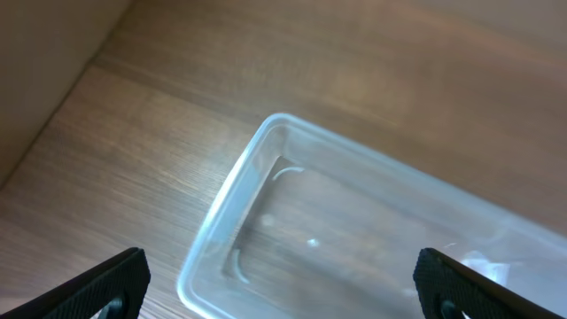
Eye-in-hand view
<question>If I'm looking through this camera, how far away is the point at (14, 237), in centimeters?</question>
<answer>33.9</answer>
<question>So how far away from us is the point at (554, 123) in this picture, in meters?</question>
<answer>0.374</answer>
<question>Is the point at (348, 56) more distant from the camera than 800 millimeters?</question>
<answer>No</answer>
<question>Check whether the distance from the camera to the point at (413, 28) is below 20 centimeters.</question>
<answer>No</answer>
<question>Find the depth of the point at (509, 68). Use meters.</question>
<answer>0.395</answer>
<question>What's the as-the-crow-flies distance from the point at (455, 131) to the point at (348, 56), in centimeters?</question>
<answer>17.4</answer>
